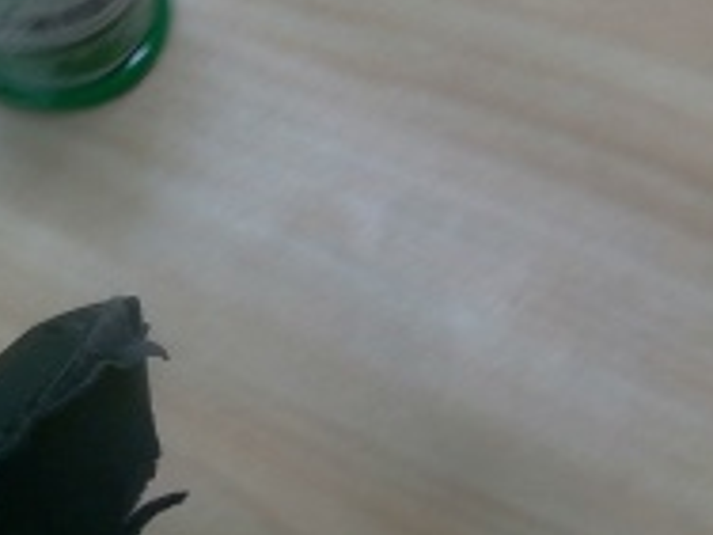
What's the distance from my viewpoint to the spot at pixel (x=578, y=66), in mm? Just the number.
158
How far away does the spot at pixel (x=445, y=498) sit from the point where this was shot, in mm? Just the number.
139
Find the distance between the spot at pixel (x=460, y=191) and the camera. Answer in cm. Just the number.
14.9
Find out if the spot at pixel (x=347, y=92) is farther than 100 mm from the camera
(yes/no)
yes
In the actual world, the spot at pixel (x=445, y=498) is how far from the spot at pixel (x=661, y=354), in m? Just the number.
0.049
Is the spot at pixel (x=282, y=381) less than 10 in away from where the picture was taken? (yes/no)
yes
